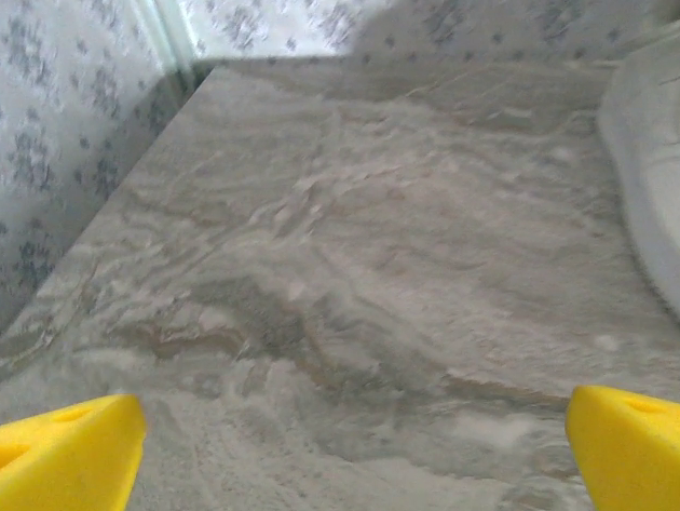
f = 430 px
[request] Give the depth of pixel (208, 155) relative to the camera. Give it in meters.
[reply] ~0.383 meters.
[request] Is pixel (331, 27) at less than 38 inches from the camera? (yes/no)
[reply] Yes.
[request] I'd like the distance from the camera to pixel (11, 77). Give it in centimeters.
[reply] ~32.9 centimeters.
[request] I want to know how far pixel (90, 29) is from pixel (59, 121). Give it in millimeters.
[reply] ~101 millimeters.
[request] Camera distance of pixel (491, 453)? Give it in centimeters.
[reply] ~19.2 centimeters.
